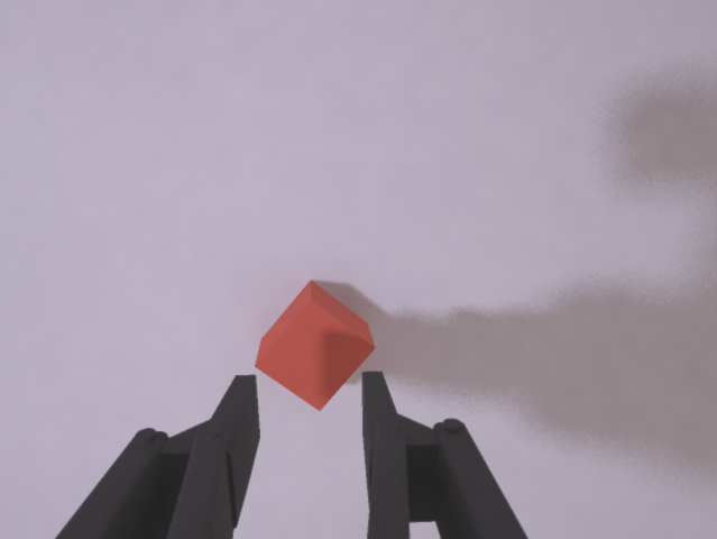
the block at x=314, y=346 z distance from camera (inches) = 7.7
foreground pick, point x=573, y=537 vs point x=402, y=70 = point x=402, y=70
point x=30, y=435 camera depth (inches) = 8.8
